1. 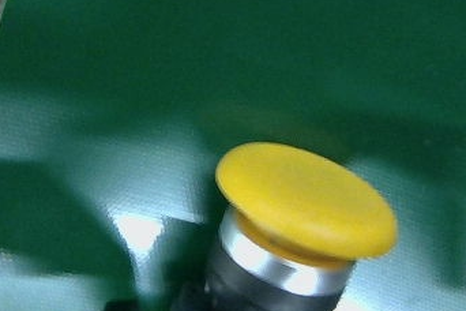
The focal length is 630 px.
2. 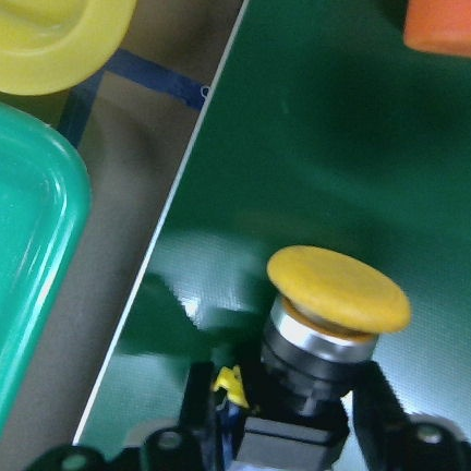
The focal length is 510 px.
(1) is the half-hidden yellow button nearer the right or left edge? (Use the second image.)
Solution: right
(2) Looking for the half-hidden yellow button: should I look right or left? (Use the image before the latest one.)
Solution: right
